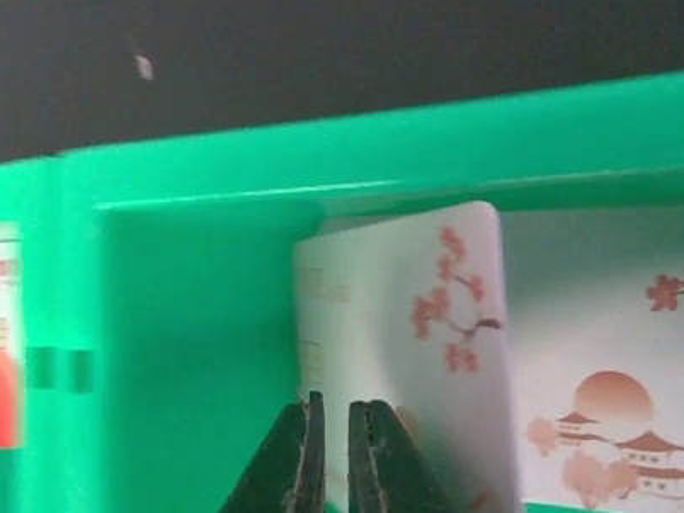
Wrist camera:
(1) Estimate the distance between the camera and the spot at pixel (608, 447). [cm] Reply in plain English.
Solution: In this image, the depth of the spot at pixel (608, 447) is roughly 12.1 centimeters.
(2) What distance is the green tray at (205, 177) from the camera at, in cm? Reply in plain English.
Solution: In camera coordinates, the green tray at (205, 177) has a depth of 9.3 centimeters.
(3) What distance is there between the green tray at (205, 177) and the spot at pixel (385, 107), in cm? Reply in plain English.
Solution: Between the green tray at (205, 177) and the spot at pixel (385, 107), the distance is 8.2 centimeters.
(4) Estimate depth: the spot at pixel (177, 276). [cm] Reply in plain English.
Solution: The camera is separated from the spot at pixel (177, 276) by 11.4 centimeters.
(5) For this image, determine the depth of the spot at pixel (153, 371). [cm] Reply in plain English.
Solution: The spot at pixel (153, 371) appears at a camera distance of 10.9 centimeters.
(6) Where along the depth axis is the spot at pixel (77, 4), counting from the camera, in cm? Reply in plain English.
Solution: Looking through the camera, the spot at pixel (77, 4) is about 20.7 centimeters away.
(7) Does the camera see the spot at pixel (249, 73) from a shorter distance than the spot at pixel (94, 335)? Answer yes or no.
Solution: no
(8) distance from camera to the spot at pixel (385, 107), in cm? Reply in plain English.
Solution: The spot at pixel (385, 107) has a depth from the camera of 16.4 centimeters.
